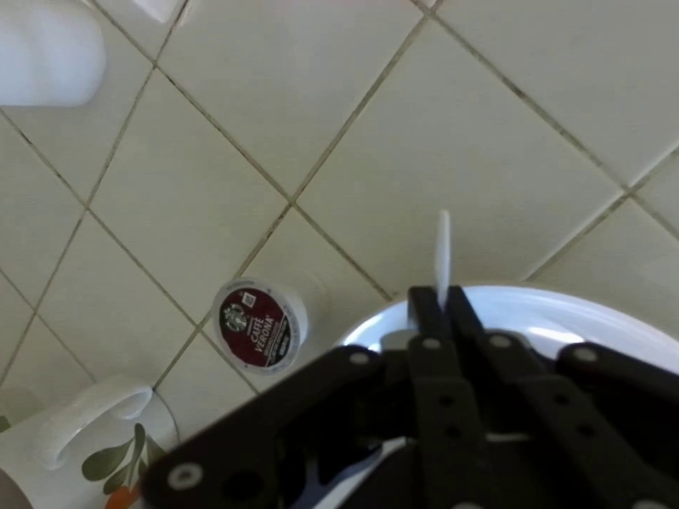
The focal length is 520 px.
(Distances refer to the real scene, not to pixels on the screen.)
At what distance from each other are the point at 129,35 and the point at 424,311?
25.4cm

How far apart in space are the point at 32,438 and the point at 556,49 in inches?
13.04

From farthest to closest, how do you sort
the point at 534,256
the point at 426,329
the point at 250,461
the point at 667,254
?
the point at 534,256 → the point at 667,254 → the point at 426,329 → the point at 250,461

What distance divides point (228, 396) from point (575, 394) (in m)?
0.273

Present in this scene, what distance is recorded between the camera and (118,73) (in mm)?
311

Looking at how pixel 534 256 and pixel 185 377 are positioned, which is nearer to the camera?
pixel 534 256

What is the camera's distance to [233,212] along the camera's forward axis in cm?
30.0

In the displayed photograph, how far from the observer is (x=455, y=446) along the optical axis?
0.276 ft

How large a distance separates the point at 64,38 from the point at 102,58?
0.079 ft

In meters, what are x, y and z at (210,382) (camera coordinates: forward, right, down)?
(0.341, -0.085, 0.084)

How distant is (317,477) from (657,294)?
175mm

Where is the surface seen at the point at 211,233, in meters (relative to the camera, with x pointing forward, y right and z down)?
(0.310, -0.076, -0.012)

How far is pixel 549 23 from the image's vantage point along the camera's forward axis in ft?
0.675

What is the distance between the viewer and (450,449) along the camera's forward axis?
83mm

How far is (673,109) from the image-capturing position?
195 millimetres

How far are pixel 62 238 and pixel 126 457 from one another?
0.522 ft

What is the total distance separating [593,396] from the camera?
112mm

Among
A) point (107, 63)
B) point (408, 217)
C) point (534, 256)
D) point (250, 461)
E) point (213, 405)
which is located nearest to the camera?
point (250, 461)

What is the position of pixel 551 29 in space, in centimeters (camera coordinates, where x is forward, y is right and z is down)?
(20.6, 8.4, -9.0)

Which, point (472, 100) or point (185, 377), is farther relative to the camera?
point (185, 377)

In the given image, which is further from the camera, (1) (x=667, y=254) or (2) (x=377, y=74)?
(2) (x=377, y=74)

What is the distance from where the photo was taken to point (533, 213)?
0.745 ft

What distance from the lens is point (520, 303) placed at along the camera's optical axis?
0.220 metres
